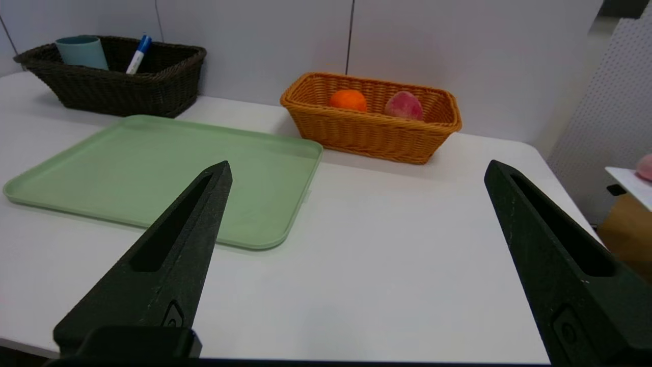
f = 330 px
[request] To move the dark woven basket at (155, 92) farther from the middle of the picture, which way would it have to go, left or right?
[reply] Left
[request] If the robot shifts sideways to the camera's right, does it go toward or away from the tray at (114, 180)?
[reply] Away from
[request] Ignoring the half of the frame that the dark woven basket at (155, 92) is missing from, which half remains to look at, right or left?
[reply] Left
